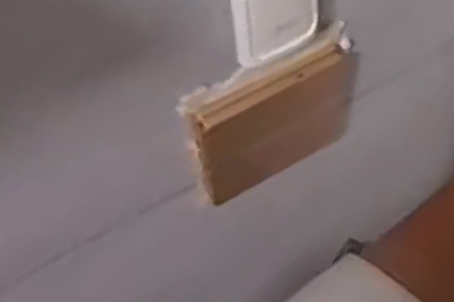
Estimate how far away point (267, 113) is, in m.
0.481
